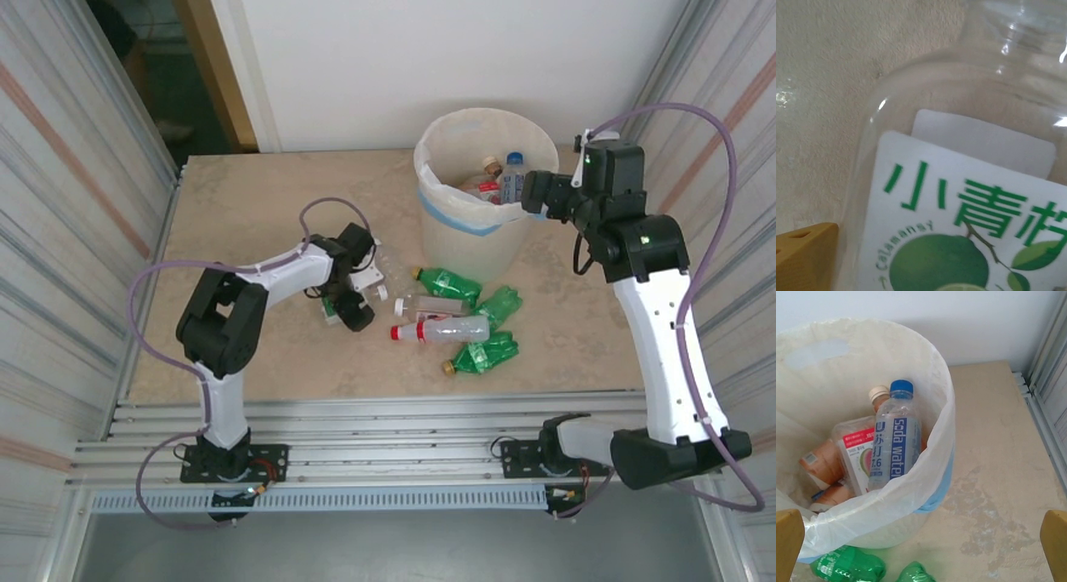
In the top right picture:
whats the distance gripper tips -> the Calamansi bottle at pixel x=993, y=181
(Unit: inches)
Approximately 1.8 inches.

